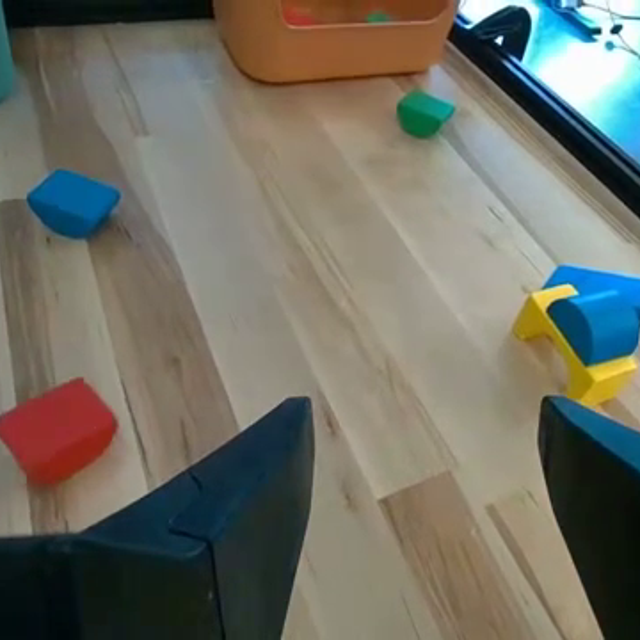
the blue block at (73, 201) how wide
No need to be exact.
About 4cm.
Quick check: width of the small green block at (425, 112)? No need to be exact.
About 4cm.
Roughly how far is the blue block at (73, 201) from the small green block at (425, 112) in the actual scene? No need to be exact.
About 25cm.
